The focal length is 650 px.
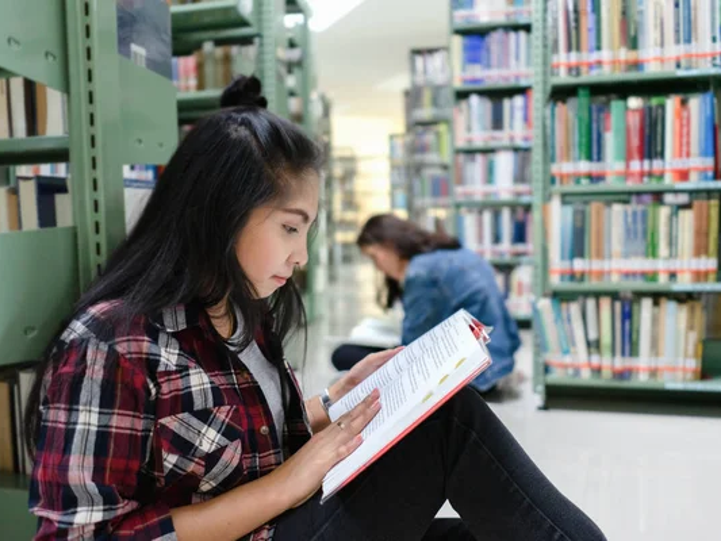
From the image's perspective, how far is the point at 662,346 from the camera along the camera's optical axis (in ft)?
7.92

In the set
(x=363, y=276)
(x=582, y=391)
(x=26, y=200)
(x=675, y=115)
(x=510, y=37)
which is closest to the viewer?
(x=26, y=200)

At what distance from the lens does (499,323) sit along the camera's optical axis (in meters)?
2.64

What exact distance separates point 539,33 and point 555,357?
1269mm

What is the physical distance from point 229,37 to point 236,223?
293cm

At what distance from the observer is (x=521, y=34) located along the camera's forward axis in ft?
13.2

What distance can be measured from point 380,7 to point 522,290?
117 inches

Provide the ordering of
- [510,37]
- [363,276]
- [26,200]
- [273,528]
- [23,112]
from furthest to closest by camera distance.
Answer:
1. [363,276]
2. [510,37]
3. [23,112]
4. [26,200]
5. [273,528]

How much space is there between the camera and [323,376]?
3.06m

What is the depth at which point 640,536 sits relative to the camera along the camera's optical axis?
1529 mm

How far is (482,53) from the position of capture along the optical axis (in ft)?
13.4

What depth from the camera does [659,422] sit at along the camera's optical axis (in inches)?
93.4

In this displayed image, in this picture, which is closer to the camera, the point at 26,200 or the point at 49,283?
the point at 49,283

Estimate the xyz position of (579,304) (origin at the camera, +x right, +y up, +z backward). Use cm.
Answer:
(83, -13, -248)

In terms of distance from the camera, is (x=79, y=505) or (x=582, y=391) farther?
(x=582, y=391)

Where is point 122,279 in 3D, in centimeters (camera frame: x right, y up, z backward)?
(-31, -1, -84)

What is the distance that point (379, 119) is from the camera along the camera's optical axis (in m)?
12.0

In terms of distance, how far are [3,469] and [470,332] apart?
0.94m

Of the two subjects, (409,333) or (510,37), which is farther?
(510,37)

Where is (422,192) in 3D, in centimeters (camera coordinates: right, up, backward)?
(51, 64, -535)

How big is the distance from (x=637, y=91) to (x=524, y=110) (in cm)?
150

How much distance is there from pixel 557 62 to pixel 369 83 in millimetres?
6621

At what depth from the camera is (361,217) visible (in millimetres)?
10422
